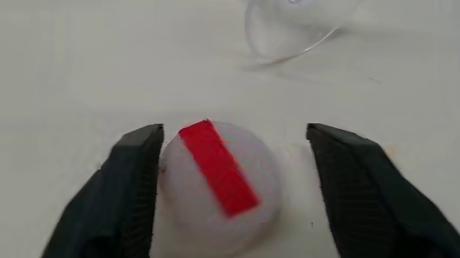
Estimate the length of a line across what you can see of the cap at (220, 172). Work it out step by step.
True span ≈ 3.9 cm
Endpoints: (220, 121), (220, 255)
Span in pixels = 255 - 121 = 134 px
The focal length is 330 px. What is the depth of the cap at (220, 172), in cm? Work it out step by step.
Distance from the camera = focal length * true span / span in pixels = 330 * 3.9 / 134 = 9.6 cm
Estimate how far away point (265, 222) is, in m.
0.088
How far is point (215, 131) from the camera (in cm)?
10.1
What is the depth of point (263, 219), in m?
0.088
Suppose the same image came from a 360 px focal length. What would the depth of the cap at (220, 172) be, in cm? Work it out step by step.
Distance from the camera = focal length * true span / span in pixels = 360 * 3.9 / 134 = 10.5 cm
